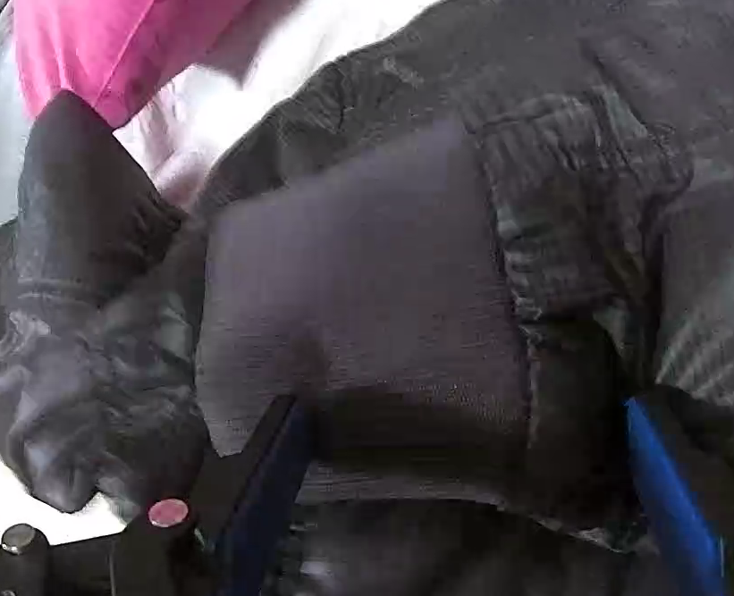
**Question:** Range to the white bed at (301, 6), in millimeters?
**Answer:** 280 millimeters.

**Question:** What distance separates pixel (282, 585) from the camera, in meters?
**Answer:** 0.118 meters.

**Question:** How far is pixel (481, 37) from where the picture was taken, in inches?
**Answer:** 7.7 inches.

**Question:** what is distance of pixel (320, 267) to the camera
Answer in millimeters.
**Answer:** 138 millimeters.

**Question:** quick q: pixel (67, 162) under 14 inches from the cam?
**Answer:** Yes.

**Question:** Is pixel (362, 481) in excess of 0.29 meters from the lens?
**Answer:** No.

